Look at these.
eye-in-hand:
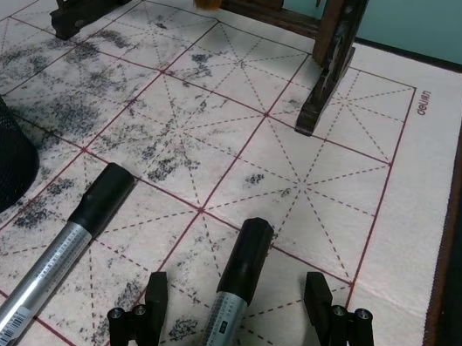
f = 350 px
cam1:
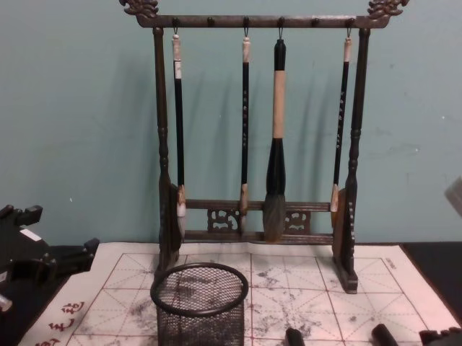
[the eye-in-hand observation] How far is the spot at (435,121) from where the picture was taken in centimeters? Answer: 27.8
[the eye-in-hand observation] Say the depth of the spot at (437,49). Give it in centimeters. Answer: 33.7
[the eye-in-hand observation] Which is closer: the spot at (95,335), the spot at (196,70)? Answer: spot at (95,335)
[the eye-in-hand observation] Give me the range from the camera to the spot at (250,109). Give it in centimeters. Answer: 27.7
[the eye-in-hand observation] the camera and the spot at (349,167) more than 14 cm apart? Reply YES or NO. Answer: YES.
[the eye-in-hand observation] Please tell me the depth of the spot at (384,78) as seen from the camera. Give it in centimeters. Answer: 31.1
